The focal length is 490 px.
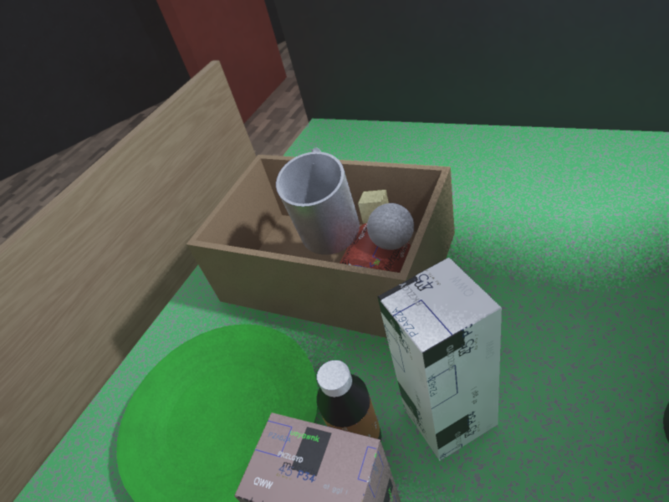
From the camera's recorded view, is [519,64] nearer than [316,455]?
No

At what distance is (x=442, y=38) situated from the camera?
2.690ft

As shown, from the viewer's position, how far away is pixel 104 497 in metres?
0.55

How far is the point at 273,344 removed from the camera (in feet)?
2.07

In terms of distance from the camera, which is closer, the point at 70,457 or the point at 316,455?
the point at 316,455

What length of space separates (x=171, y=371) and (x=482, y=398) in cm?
39.3

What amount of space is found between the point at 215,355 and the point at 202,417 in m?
0.09

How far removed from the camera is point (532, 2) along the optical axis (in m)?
0.73

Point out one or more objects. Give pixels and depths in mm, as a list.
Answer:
- box [445, 354]: 383 mm
- bottle [345, 401]: 453 mm
- plate [211, 412]: 595 mm
- cube [371, 202]: 641 mm

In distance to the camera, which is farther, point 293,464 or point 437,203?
point 437,203

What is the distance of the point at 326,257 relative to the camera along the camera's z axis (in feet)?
2.44

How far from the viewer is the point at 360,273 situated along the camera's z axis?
1.789 ft

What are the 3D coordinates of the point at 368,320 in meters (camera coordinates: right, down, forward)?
(0.042, 0.086, 0.609)

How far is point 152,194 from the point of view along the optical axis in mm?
960

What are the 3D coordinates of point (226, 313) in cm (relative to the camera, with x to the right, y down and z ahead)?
(-15.6, 9.0, 71.0)

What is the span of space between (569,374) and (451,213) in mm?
257

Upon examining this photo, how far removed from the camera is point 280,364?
61.5 cm

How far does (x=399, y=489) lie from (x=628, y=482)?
0.691 feet
